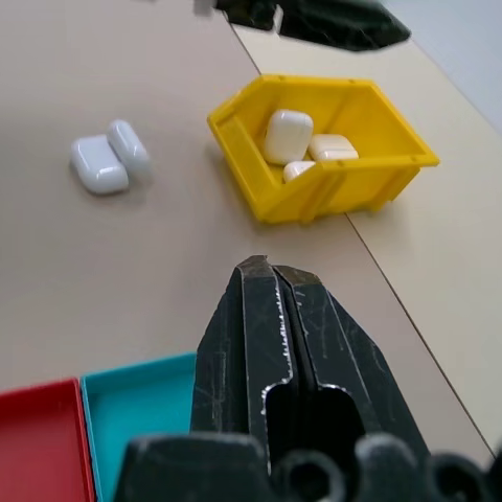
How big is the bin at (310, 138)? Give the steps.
Real size: about 15.0 cm
Endpoints: (263, 75), (363, 210)
Size in pixels = sqrt((363 - 263)^2 + (210 - 75)^2) = 168 px
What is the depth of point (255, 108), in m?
0.36
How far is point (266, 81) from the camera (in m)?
0.35
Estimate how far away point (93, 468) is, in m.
0.20
